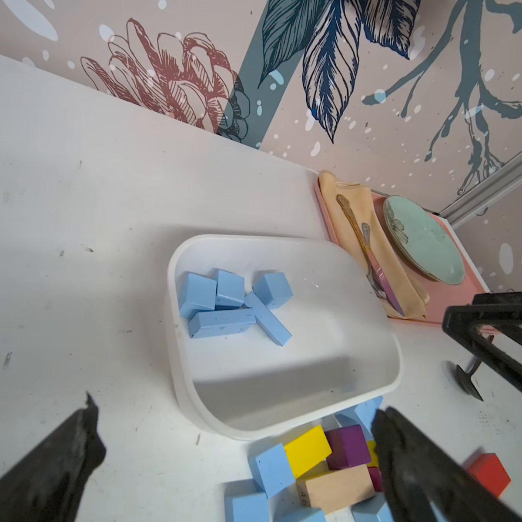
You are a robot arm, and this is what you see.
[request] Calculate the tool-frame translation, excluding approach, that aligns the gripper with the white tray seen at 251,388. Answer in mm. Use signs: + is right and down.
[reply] [18, 150]
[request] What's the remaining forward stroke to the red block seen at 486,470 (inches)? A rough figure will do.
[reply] 5
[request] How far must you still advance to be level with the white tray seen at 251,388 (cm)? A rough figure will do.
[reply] 14
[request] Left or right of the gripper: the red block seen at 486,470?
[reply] right
